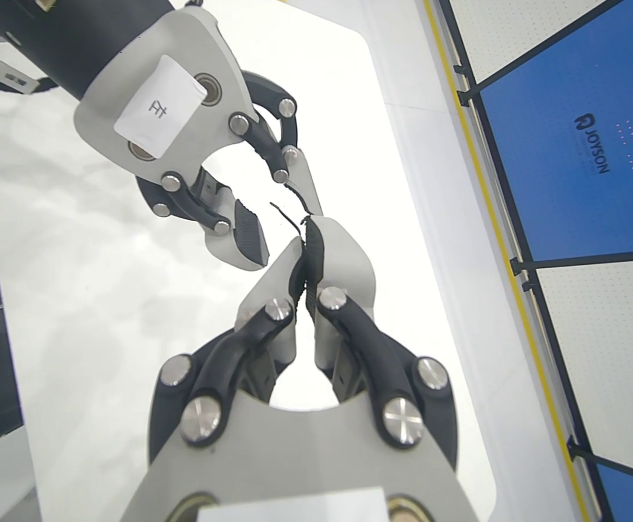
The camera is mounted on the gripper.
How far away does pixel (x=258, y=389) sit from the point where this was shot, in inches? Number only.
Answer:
3.3
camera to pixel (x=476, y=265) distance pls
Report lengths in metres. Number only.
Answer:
1.789
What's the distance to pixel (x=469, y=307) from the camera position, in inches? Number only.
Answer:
66.3
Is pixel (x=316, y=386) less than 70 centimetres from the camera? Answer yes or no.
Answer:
Yes.
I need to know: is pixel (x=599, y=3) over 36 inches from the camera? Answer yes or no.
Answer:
Yes.
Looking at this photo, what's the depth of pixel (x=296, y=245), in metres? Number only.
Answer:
0.121
